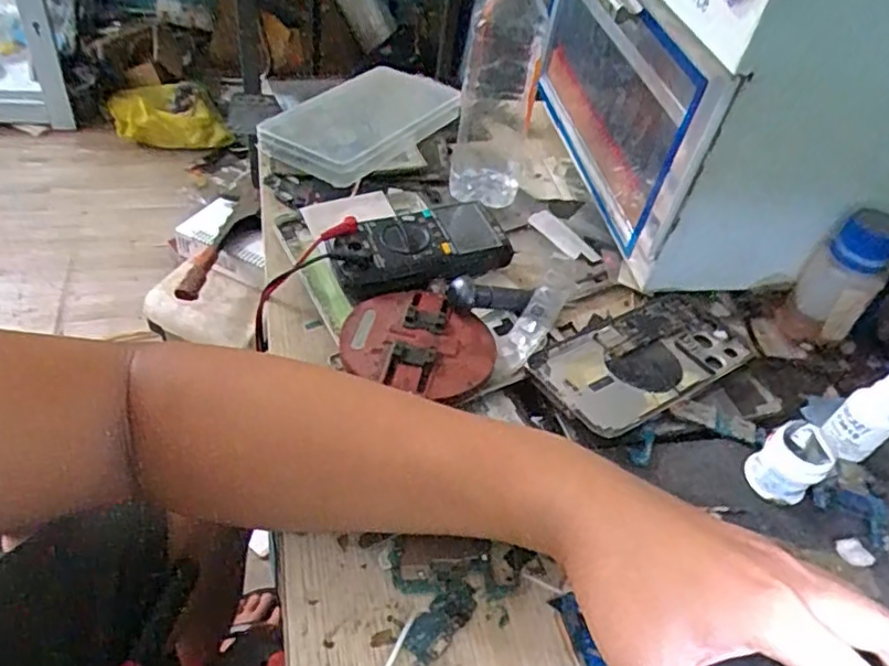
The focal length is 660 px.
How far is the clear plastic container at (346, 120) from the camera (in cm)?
60.0
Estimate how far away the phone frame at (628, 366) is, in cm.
44.9
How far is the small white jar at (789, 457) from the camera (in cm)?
37.9
